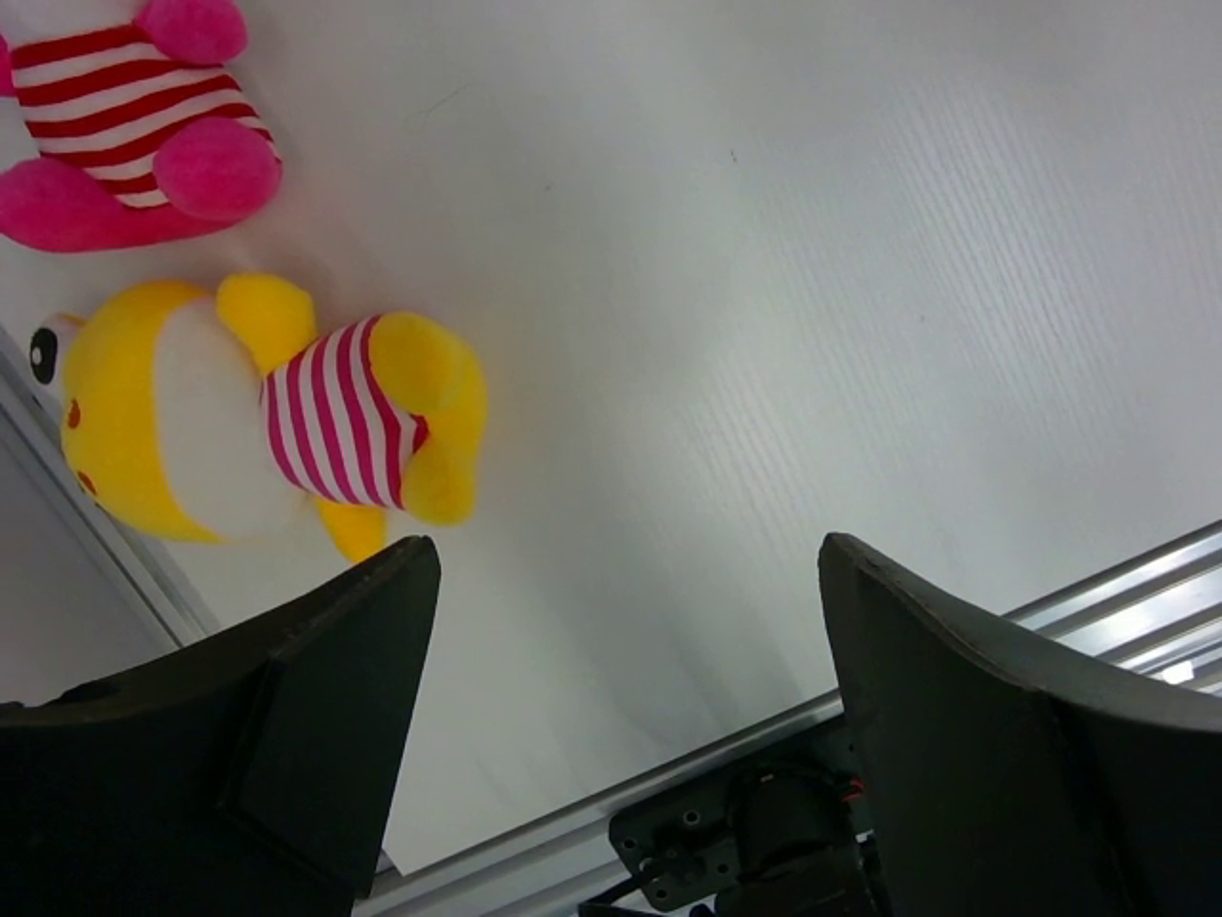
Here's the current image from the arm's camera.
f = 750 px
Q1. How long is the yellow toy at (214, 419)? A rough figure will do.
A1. 169 millimeters

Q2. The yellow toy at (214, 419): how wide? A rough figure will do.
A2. 113 millimeters

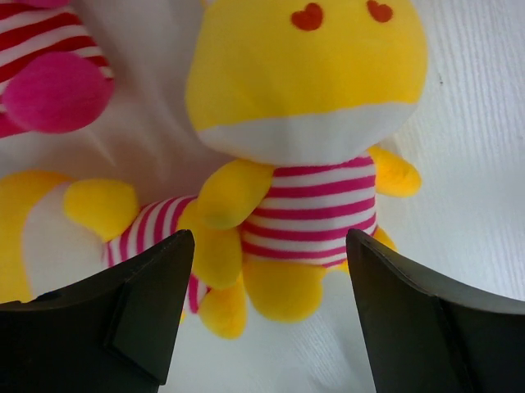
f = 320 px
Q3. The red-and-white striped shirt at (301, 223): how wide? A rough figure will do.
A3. 67 millimeters

